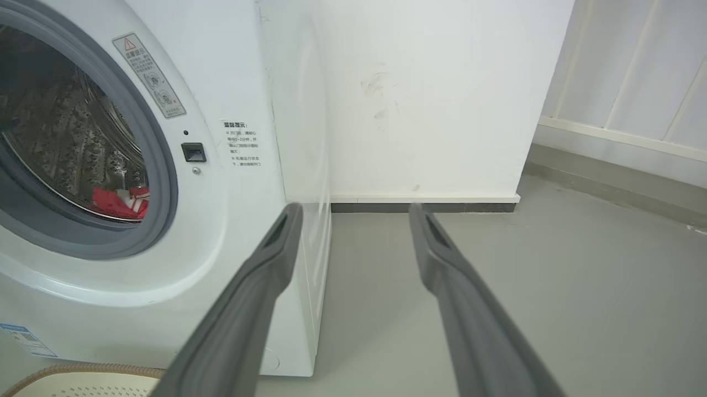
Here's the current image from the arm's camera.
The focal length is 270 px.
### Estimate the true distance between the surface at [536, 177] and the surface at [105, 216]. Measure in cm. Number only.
151.1

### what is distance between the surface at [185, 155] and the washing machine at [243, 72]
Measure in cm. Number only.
12.4

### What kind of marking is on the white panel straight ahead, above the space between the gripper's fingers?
Faint brownish smudges

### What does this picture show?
It shows a robot gripper in front of an open white front-loading washing machine with something red inside, in a room with a grey floor.

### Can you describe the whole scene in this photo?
A white front-loading washing machine stands open on the left, with a bit of red fabric inside its metal drum. Two dark gripper fingers reach in from the bottom over a plain grey floor, and part of a woven-rimmed basket shows in the lower left corner. White walls or panels fill the background.

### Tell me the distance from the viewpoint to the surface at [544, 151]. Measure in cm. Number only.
134.9

